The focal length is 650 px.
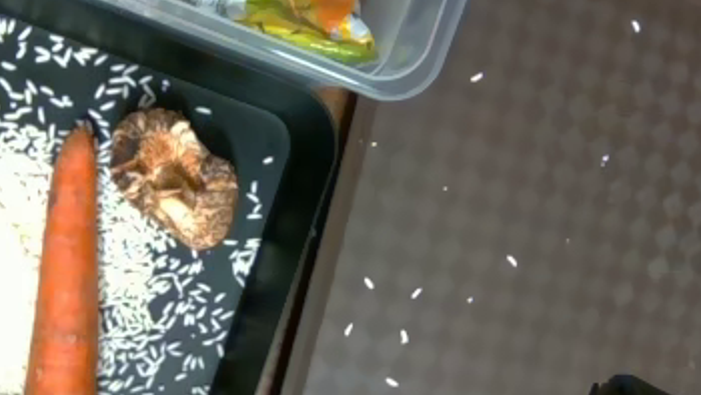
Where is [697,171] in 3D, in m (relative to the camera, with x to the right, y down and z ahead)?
(0.188, -0.014, 0.375)

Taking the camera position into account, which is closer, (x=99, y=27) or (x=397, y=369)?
(x=99, y=27)

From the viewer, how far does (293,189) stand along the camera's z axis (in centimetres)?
29.7

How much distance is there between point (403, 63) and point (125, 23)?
12.1 cm

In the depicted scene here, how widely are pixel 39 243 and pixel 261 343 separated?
0.352ft

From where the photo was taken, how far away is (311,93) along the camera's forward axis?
280 millimetres

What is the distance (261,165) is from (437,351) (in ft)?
0.421

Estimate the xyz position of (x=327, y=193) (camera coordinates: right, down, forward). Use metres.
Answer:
(-0.012, -0.002, 0.308)

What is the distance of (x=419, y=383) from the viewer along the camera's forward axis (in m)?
0.329

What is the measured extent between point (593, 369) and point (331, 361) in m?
0.146

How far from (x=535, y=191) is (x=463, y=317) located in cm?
7.4

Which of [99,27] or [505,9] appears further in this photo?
[505,9]

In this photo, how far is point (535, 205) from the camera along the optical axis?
34.4 centimetres

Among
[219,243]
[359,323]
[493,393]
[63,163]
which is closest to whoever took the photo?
[63,163]

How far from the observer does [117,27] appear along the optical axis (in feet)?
0.869

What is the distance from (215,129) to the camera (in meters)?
0.289

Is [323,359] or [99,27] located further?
[323,359]

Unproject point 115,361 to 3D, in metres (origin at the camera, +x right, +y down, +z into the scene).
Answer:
(-0.105, 0.073, 0.282)

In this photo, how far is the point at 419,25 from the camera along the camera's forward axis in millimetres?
231

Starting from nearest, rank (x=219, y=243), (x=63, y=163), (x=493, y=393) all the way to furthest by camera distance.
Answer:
(x=63, y=163) < (x=219, y=243) < (x=493, y=393)

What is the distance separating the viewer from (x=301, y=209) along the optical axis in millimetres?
294

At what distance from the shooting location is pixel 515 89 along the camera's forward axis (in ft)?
1.104

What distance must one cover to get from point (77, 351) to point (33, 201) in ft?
0.219
